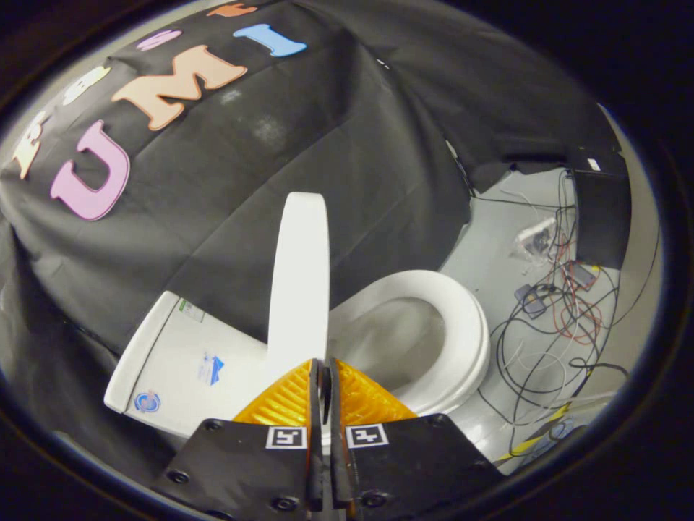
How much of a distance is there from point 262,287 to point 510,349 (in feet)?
2.456

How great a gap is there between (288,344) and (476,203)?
115.5 cm

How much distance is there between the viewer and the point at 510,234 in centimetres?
75.3

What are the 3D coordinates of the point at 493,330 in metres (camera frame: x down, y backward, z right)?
(0.224, -0.568, 0.433)

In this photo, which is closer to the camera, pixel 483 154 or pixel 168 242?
pixel 168 242

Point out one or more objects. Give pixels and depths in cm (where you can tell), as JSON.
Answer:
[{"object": "pale floor", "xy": [491, 239], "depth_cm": 80.5}, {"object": "black cloth wall", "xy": [302, 122], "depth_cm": 59.0}, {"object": "tank", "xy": [180, 362], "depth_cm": 30.0}, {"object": "seat", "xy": [469, 340], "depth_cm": 26.4}, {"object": "toilet lid", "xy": [299, 275]}]

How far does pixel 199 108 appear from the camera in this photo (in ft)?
1.383

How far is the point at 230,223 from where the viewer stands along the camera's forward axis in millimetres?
586

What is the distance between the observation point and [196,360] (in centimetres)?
33.1

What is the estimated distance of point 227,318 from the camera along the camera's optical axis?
63.7 centimetres

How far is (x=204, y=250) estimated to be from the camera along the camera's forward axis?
0.568 m

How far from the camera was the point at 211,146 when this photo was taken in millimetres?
492

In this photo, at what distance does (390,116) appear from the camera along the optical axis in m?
0.706

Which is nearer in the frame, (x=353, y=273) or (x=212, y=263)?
(x=212, y=263)

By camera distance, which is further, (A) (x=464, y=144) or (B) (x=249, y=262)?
(A) (x=464, y=144)

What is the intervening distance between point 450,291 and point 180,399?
1.559 ft

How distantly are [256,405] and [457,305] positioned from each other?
30.7cm

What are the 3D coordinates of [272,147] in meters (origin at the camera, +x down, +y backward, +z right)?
(-0.371, -0.577, -0.200)
